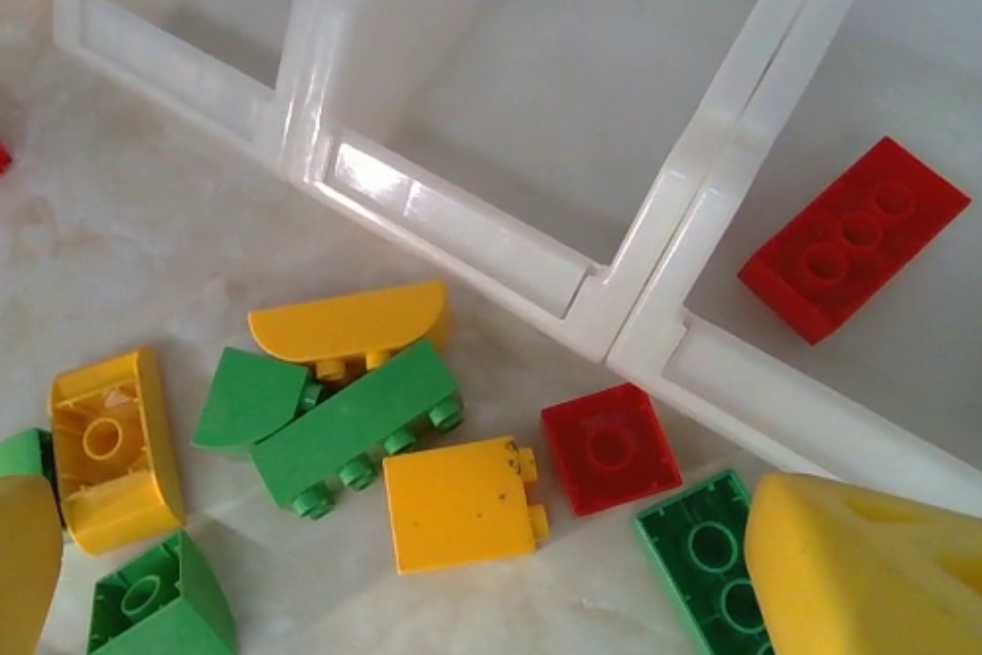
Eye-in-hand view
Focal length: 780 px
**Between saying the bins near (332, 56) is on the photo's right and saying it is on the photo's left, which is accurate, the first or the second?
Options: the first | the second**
the second

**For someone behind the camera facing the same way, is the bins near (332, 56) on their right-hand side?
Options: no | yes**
no

